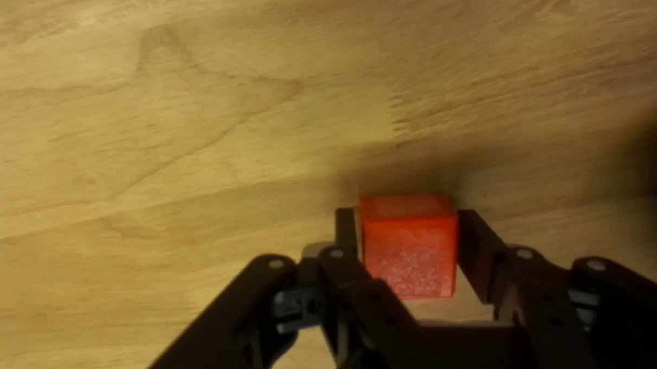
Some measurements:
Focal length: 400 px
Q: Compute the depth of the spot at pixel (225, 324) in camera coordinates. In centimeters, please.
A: 9 centimetres
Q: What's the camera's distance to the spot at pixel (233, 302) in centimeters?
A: 10 centimetres
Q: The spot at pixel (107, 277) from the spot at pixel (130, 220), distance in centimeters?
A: 4 centimetres
